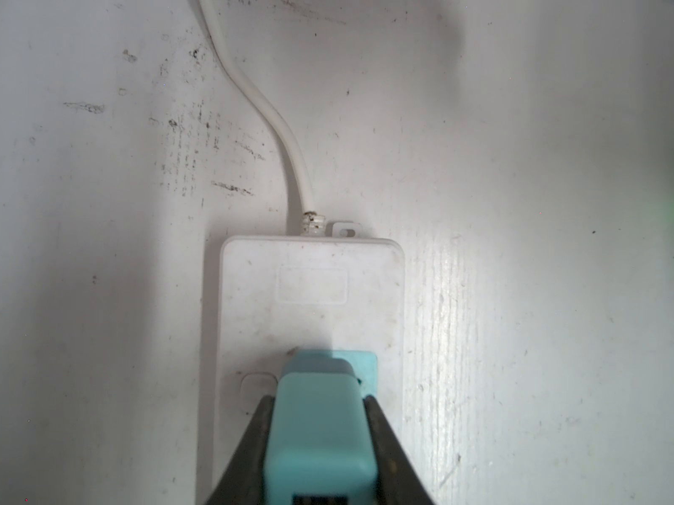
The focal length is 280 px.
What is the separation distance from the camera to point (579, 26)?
0.162m

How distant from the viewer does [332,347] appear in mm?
119

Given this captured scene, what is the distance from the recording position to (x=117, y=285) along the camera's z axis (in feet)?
0.453

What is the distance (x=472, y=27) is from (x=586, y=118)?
7.7 centimetres

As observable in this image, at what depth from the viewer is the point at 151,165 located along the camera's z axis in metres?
0.140

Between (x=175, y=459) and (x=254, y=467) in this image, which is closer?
(x=254, y=467)

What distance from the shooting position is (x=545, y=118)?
0.160 metres

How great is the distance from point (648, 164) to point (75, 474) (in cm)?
33.7

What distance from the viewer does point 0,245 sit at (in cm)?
13.2

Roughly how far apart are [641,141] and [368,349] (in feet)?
0.605

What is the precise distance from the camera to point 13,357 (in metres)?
0.133

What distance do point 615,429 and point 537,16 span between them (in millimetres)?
211

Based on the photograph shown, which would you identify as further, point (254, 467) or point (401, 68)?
point (401, 68)

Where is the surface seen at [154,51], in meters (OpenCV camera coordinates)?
(-0.096, -0.099, 0.140)

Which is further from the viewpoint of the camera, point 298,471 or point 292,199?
point 292,199

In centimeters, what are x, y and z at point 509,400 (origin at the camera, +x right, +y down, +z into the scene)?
(8.9, 7.2, 15.7)

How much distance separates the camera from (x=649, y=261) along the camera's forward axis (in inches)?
6.49

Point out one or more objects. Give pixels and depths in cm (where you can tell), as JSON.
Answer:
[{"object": "teal plug", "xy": [319, 437]}, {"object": "cord", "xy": [264, 110]}, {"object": "strip", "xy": [311, 288], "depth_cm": 11.8}]
